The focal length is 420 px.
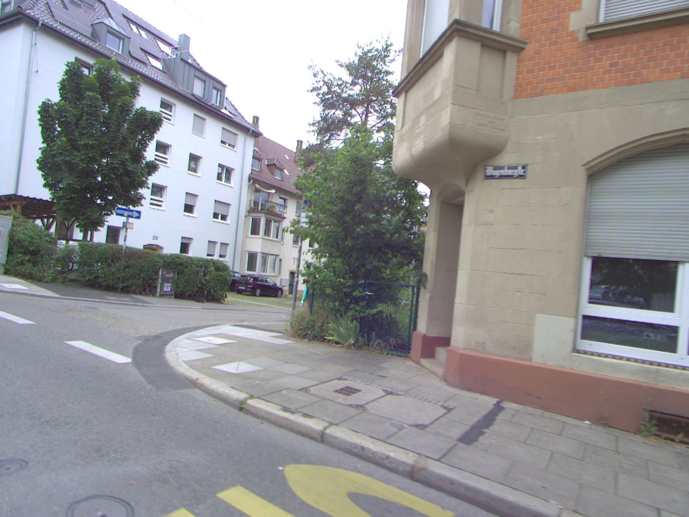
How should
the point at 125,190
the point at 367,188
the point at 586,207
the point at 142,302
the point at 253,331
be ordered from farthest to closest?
the point at 125,190 → the point at 142,302 → the point at 253,331 → the point at 367,188 → the point at 586,207

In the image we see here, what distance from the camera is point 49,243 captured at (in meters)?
14.9

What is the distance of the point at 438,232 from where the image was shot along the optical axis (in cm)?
701

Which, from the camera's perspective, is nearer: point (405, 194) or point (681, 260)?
point (681, 260)

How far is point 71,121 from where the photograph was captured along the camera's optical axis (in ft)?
49.5

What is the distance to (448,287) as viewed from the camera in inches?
277

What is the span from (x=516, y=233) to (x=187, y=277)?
1429cm

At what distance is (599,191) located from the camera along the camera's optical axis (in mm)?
5163

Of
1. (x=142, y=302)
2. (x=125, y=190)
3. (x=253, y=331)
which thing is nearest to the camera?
(x=253, y=331)

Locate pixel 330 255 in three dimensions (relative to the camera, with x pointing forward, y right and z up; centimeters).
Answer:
(903, -28, 6)

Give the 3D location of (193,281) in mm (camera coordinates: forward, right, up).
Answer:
(17172, -5931, -864)

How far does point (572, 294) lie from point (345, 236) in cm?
436

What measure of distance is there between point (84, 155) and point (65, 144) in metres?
0.62

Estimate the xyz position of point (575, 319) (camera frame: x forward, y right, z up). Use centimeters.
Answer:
(498, 281, -72)

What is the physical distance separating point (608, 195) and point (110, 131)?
16.6 m

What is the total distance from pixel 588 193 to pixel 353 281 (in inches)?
174

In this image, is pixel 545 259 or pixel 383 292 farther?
pixel 383 292

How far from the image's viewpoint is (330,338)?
8.18 metres

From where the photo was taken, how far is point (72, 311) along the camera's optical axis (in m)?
9.78

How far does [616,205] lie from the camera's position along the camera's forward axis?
16.6 feet

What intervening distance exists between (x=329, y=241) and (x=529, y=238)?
4.92 meters

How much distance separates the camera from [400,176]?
762 centimetres

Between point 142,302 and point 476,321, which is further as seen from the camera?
point 142,302
